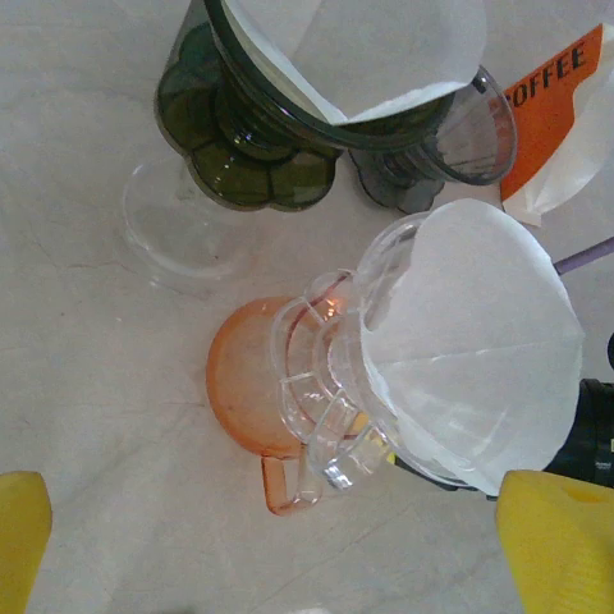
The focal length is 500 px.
- how far is the white paper filter @ (473, 344) away from the gripper tips
- About 4.2in
